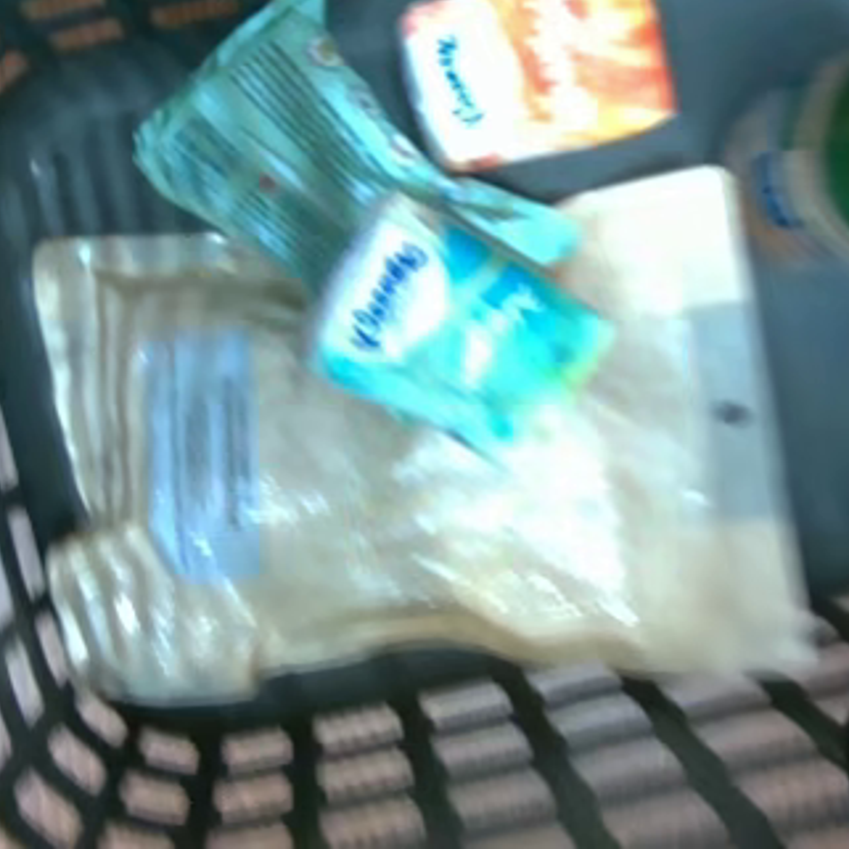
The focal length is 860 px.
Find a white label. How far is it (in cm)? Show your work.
Pixel: (204, 532)
Edge pixels: (195, 333), (208, 579)
Span in pixels = √((208 − 195)² + (579 − 333)²) = 246 px
Physical span ≈ 7.7 cm
Depth = focal length × physical span ÷ span in pixels = 860 × 7.7 ÷ 246 = 26.9 cm
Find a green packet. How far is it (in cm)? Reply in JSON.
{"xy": [276, 152], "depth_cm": 26.2}
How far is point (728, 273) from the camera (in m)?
0.276
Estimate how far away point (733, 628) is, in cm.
26.8
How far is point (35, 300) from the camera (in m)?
0.283
